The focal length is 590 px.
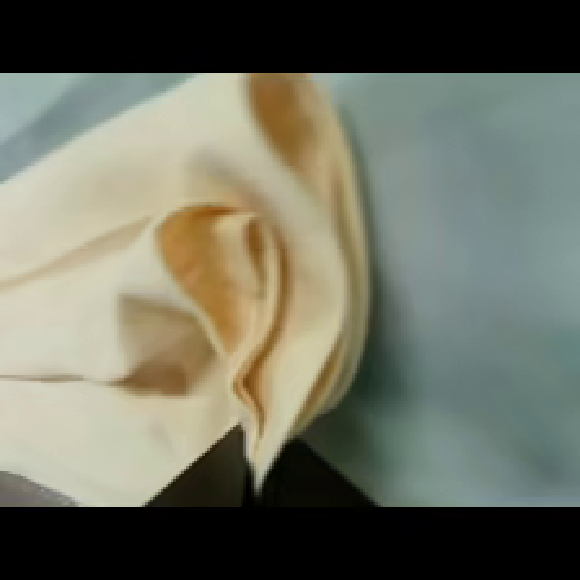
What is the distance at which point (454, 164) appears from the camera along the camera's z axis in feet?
0.41

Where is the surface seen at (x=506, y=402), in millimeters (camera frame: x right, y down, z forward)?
(60, 19, 139)

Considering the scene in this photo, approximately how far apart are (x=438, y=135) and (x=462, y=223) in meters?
0.02

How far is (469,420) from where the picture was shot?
0.15 meters

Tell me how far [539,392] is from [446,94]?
0.07 meters

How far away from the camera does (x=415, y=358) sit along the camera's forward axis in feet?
0.50

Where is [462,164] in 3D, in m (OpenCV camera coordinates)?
(0.044, -0.033, 0.123)

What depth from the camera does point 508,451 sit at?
144 millimetres

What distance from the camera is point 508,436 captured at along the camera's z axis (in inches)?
5.61

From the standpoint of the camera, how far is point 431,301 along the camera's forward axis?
14.2 cm

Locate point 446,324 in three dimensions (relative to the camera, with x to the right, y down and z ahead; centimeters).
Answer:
(4.7, 0.1, 14.2)

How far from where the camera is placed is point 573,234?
0.375 feet

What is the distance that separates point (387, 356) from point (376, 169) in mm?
49

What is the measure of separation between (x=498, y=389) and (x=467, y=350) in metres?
0.01

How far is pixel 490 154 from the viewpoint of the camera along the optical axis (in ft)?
0.39

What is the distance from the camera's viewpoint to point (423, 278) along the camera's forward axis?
0.462 ft

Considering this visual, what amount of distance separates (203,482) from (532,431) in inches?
3.04
